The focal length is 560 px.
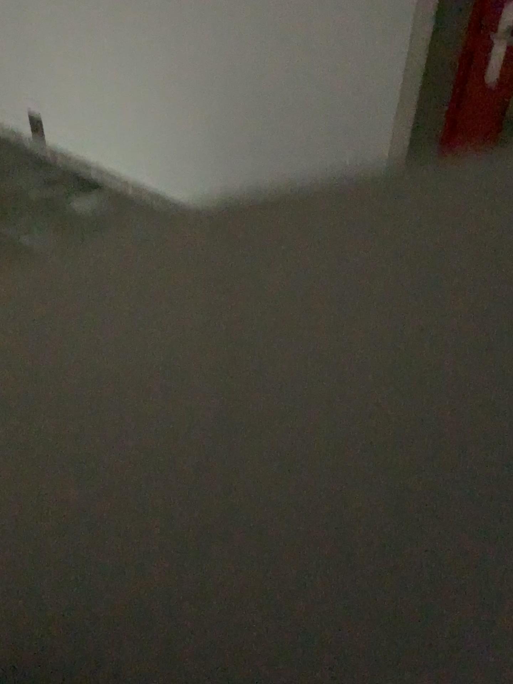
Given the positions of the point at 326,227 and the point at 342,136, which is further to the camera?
the point at 326,227

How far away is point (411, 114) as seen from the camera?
6.26 feet

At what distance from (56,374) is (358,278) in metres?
1.22

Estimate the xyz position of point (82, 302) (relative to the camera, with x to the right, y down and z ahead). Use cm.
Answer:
(-69, -13, 226)

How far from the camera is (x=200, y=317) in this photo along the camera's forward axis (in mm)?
2207

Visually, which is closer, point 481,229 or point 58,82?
point 481,229

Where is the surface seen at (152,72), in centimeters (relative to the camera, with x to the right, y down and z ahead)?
(-46, -117, 251)

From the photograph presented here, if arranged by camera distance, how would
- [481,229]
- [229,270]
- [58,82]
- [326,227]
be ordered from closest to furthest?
[481,229] → [326,227] → [229,270] → [58,82]

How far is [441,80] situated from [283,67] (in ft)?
1.88

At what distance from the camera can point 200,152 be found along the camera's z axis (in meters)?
2.57

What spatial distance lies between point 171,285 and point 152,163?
820 mm

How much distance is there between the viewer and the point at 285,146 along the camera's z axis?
7.32 feet

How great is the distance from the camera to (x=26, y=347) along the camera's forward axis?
80.7 inches

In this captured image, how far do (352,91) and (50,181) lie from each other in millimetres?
1839

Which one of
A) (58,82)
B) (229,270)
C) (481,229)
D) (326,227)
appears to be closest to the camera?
(481,229)

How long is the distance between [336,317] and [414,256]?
389 millimetres

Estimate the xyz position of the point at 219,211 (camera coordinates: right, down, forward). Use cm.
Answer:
(-17, -58, 267)

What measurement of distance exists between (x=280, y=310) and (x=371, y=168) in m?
0.64

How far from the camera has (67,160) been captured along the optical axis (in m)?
3.24

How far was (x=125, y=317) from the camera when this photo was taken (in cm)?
219

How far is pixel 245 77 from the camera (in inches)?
86.4

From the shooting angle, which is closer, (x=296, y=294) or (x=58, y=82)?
(x=296, y=294)

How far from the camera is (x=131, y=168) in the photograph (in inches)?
116
